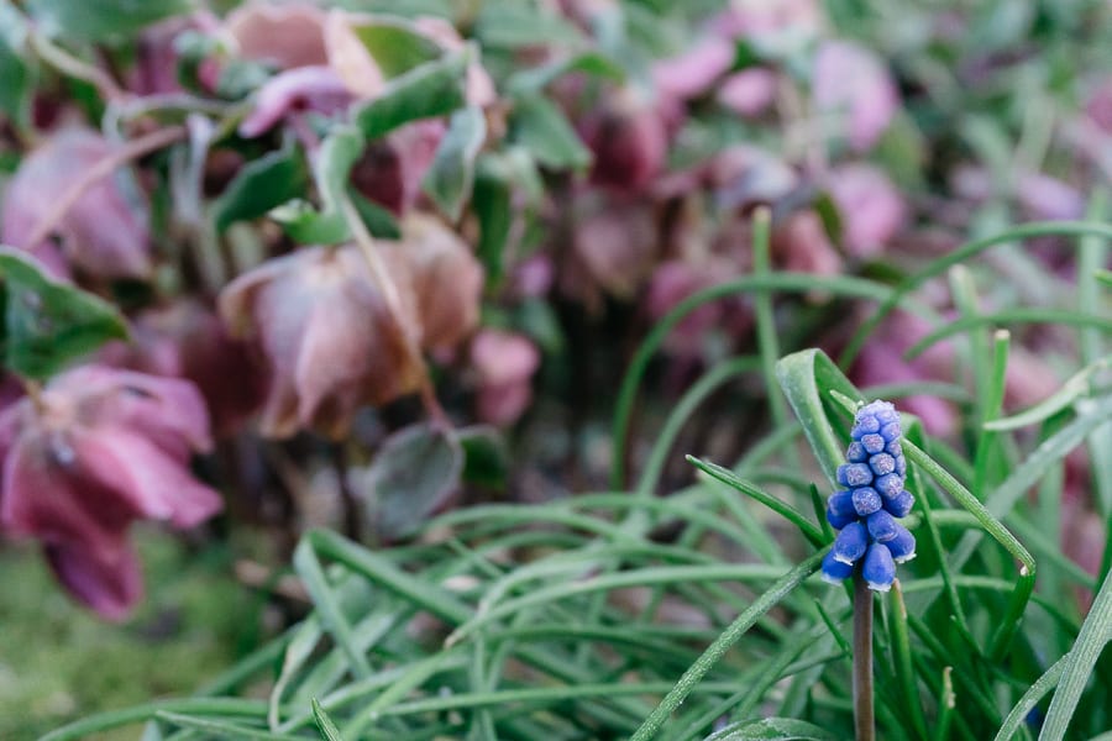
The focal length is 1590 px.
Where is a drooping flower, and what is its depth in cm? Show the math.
Pixel: (353, 324)
Opposite edges: (267, 363), (477, 262)
Apparent size = √((477 − 267)² + (363 − 262)²) = 233 px
True size ≈ 5.4 cm
Depth = focal length × true size ÷ apparent size = 1590 × 5.4 ÷ 233 = 36.8 cm
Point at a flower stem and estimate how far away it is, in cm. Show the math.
Pixel: (99, 175)
Opposite edges: (22, 245), (183, 126)
Apparent size = √((183 − 22)² + (245 − 126)²) = 200 px
True size ≈ 4.7 cm
Depth = focal length × true size ÷ apparent size = 1590 × 4.7 ÷ 200 = 37.4 cm
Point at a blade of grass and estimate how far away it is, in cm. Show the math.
Pixel: (712, 297)
Opposite edges: (615, 405), (875, 282)
Apparent size = √((875 − 615)² + (405 − 282)²) = 288 px
True size ≈ 7.2 cm
Depth = focal length × true size ÷ apparent size = 1590 × 7.2 ÷ 288 = 39.8 cm
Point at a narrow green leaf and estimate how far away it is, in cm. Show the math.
Pixel: (761, 498)
Opposite edges: (687, 456), (825, 539)
Apparent size = √((825 − 687)² + (539 − 456)²) = 161 px
True size ≈ 2.8 cm
Depth = focal length × true size ÷ apparent size = 1590 × 2.8 ÷ 161 = 27.7 cm
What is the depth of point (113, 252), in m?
0.389
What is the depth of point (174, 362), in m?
0.397
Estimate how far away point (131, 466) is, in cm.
36.7
